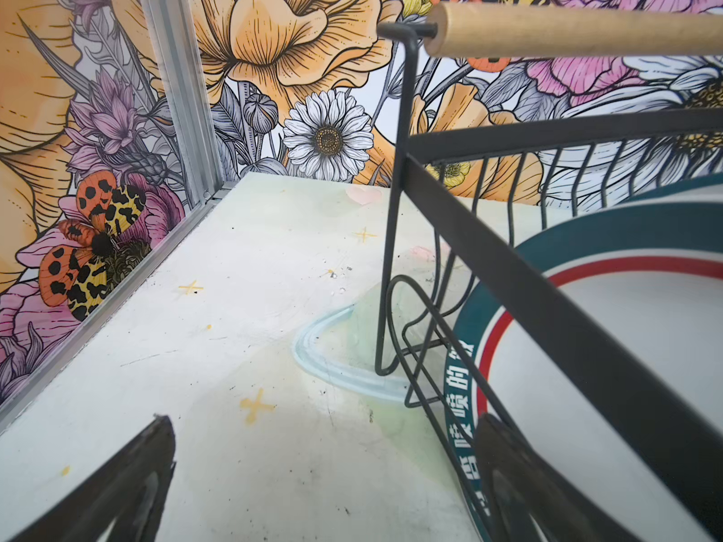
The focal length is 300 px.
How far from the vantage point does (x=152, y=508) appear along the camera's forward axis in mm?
77

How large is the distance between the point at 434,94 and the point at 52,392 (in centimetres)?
45.9

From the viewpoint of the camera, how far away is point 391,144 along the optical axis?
1.389ft

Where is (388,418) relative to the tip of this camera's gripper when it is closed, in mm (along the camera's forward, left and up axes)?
(114, -28, -43)

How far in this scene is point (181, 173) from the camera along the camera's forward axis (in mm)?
417

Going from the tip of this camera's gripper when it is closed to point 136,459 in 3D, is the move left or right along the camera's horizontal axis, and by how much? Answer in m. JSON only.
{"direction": "left", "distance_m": 0.042}

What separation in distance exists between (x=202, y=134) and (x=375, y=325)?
1.203 feet

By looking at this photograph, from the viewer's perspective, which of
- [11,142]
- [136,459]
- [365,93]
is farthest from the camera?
[365,93]

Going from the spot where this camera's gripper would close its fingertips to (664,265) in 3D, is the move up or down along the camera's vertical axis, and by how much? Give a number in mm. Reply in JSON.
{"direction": "up", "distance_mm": 50}

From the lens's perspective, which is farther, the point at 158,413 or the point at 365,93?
the point at 365,93

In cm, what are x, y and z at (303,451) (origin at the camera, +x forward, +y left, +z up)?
(18.7, 3.7, -10.3)

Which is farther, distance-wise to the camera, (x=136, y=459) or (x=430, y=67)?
(x=430, y=67)

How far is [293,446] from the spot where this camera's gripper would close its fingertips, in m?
0.113

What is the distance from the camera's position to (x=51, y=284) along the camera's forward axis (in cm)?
25.0

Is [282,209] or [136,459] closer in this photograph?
[136,459]

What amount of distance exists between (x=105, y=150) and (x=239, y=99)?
0.185 m

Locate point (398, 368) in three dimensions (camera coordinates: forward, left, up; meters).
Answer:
(0.236, -0.026, -0.068)

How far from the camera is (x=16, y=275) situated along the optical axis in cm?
21.9

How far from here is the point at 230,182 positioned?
46.9 cm

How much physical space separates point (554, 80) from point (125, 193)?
504mm

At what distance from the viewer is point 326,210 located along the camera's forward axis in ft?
1.307

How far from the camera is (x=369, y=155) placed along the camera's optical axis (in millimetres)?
435

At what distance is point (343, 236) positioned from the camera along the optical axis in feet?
1.176

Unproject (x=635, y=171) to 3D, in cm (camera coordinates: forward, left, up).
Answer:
(40.3, -32.3, 11.2)

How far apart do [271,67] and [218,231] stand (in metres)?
0.211

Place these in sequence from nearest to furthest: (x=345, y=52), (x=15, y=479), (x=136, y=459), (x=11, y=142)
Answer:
(x=136, y=459)
(x=15, y=479)
(x=11, y=142)
(x=345, y=52)
